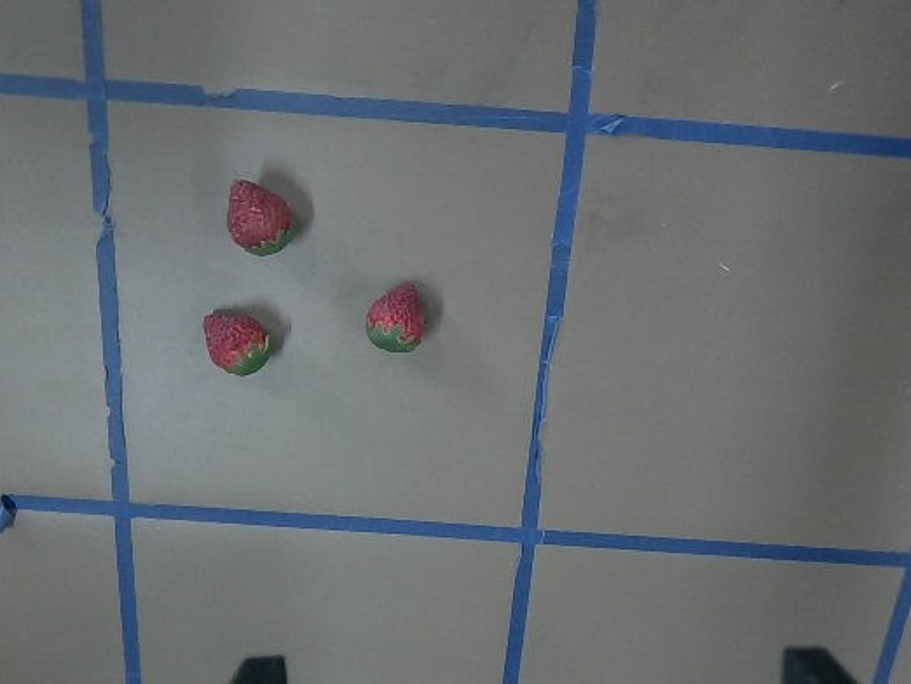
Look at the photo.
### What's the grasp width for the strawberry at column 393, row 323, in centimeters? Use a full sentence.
The span of the strawberry at column 393, row 323 from edge to edge is 2.9 cm.

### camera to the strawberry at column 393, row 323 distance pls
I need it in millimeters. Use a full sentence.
The strawberry at column 393, row 323 sits 411 mm from the camera.

